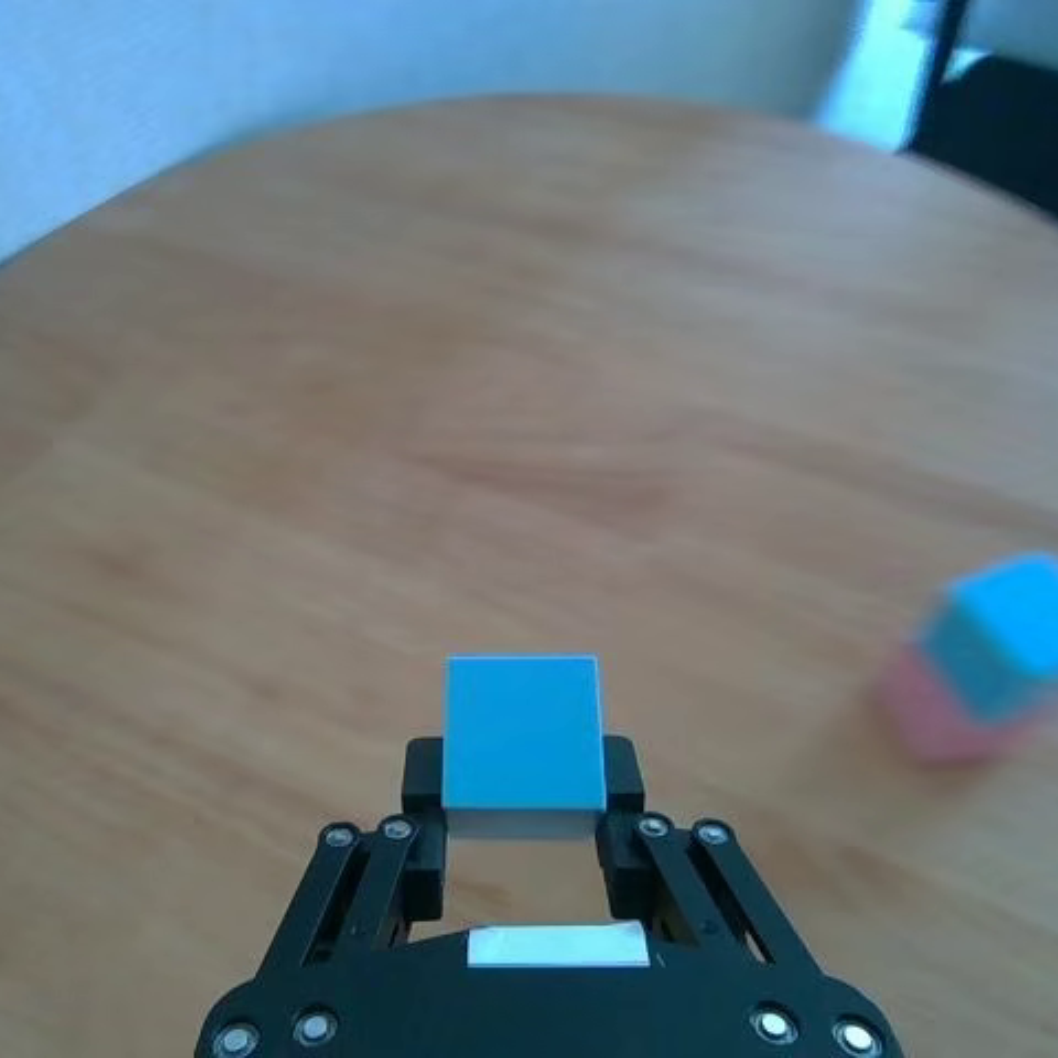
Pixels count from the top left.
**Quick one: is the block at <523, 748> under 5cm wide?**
Yes

